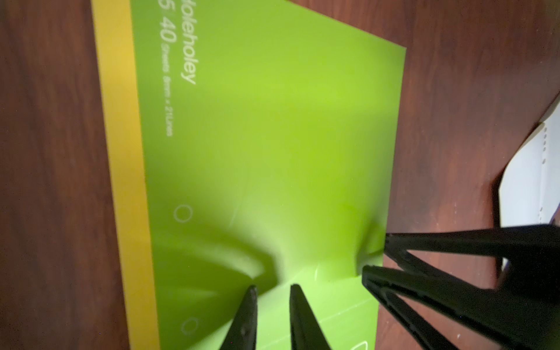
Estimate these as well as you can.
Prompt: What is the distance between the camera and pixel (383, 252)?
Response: 14.6 cm.

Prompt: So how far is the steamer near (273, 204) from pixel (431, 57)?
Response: Not in frame.

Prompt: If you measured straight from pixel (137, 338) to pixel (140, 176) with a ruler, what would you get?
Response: 6.2 cm.

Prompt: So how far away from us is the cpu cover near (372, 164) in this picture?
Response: Not in this picture.

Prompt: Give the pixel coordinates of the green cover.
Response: (272, 136)

